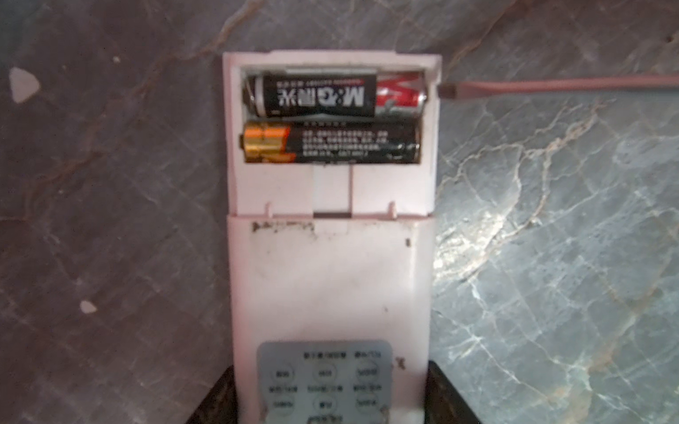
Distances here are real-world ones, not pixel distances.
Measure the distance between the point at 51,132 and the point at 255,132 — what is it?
0.06 meters

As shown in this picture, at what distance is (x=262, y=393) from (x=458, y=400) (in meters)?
0.05

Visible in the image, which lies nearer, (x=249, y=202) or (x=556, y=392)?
(x=249, y=202)

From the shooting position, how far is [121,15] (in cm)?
8.1

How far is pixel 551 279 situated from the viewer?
0.10 m

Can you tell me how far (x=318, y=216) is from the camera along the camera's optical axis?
7.6cm

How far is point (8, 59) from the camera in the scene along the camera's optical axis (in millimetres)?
81

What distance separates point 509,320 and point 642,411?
5.8cm

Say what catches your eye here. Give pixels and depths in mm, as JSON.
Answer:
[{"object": "white remote control", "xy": [329, 277], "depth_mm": 76}]

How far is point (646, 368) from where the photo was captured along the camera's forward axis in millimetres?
104

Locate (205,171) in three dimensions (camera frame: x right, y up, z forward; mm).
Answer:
(-40, 11, 88)

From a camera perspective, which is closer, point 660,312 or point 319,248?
point 319,248

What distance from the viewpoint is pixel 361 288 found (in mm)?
76

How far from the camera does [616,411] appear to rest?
10.6 centimetres

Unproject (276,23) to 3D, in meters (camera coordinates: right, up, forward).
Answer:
(-0.018, 0.049, 0.083)

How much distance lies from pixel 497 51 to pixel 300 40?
0.06m

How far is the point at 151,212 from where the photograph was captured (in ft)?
0.29
